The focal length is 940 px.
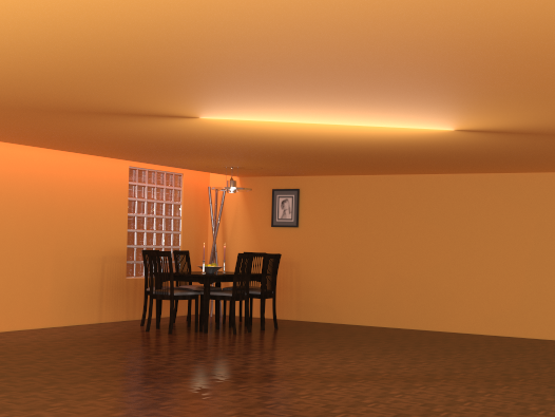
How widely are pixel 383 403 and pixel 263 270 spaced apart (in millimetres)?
4447

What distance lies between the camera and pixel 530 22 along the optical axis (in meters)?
3.47

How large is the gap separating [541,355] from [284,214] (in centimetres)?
391

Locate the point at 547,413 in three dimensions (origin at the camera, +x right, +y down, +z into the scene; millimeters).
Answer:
(1496, 1140, 5251)

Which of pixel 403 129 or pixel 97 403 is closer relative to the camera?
pixel 97 403

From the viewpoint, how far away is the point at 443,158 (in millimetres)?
8641

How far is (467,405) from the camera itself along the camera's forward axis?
5.40 m

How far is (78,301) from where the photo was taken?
955cm

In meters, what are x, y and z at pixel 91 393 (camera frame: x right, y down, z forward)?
(-1.08, 1.07, 5.32)

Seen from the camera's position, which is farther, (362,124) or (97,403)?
(362,124)

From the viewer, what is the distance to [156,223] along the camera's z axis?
10806 millimetres

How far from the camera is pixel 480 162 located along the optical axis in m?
8.86

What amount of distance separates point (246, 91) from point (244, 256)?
4.29 metres

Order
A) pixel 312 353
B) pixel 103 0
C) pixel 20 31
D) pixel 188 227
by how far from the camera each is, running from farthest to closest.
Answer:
1. pixel 188 227
2. pixel 312 353
3. pixel 20 31
4. pixel 103 0

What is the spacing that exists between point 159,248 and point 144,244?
0.31m

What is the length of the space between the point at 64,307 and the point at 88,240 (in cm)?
77

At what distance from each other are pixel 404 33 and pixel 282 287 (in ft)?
25.4

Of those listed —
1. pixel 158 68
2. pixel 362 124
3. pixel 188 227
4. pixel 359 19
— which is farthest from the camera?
pixel 188 227

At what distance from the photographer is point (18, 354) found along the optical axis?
6.98m

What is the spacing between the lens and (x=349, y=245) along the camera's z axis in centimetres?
1084

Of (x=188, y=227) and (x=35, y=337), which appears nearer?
(x=35, y=337)

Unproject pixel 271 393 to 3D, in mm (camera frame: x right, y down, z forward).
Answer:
(-34, 1110, 5579)

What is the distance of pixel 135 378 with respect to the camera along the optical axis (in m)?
5.96
